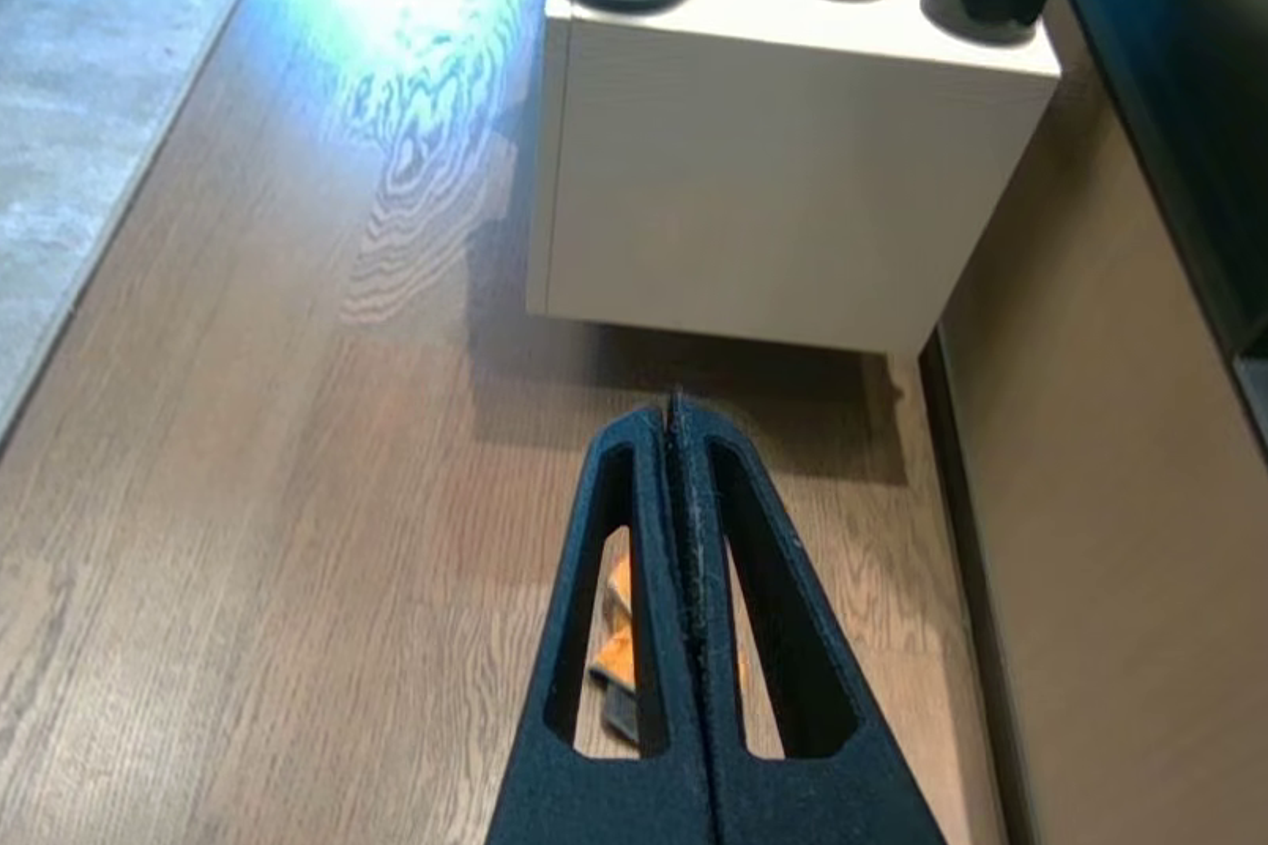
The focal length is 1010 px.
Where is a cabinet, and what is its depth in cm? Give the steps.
Location: (770, 208)
Opposite edges: (536, 90), (1025, 147)
Size in the image = √((1025 − 536)² + (147 − 90)²) = 492 px
Actual size ≈ 38.1 cm
Depth = focal length × actual size ÷ size in the image = 1010 × 38.1 ÷ 492 = 78.2 cm
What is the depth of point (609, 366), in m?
1.065
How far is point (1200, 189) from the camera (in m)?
0.652
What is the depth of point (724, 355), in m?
1.099
